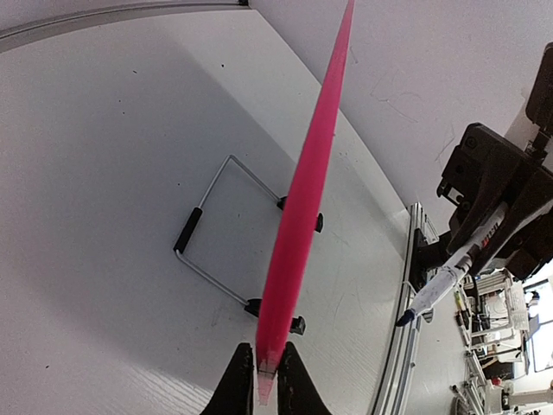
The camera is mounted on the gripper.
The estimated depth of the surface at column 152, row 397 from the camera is 20.4 cm.
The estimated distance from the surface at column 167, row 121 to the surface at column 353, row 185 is 40.0 cm.
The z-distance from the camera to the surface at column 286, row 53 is 64.1 cm.
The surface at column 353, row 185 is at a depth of 59.2 cm.
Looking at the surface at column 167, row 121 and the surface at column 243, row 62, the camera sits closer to the surface at column 167, row 121.
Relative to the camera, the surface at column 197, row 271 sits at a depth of 28.6 cm.
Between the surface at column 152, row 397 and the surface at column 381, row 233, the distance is 53.3 cm.
